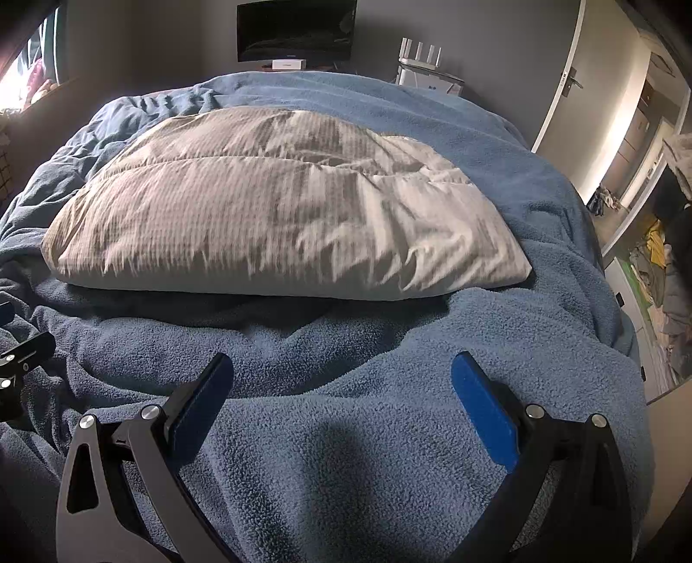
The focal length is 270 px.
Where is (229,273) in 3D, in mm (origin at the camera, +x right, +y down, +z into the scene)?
(-98, -7, 212)

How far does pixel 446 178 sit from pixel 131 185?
0.377 metres

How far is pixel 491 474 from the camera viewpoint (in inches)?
3.61

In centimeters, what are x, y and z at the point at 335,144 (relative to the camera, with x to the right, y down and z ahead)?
(-1.2, -16.5, 29.2)

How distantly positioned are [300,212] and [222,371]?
0.519 feet

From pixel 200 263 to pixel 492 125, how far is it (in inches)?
29.57

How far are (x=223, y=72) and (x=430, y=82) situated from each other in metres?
1.305

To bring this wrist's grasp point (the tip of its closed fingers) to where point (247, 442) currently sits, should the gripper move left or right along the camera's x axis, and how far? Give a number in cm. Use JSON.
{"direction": "left", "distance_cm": 5.2}

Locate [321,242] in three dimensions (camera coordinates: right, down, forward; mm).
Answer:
(-19, -33, 219)

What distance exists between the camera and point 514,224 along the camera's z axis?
0.278m

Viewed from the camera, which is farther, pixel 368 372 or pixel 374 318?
pixel 374 318

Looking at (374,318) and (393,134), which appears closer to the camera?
(374,318)

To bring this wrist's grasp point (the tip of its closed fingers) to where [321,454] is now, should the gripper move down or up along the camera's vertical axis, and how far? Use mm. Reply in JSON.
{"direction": "down", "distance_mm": 48}

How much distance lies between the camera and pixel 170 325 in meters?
0.221

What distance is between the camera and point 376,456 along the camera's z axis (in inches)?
4.37

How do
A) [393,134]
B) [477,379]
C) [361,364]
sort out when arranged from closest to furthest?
1. [477,379]
2. [361,364]
3. [393,134]

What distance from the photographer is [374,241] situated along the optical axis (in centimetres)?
22.0

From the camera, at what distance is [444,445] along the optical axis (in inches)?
4.29

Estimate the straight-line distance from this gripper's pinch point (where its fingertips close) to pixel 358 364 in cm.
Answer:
7.7

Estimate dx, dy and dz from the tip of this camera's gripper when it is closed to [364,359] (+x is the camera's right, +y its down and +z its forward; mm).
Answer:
(14, 24, 73)

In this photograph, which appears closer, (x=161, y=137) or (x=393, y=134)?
(x=161, y=137)

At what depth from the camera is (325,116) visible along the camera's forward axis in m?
0.313

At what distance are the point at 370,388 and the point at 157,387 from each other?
19.1 cm

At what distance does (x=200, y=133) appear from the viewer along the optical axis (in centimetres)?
25.4

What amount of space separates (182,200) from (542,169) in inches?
21.44

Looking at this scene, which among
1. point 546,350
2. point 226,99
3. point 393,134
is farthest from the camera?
point 226,99

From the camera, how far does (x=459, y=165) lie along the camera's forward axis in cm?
40.2
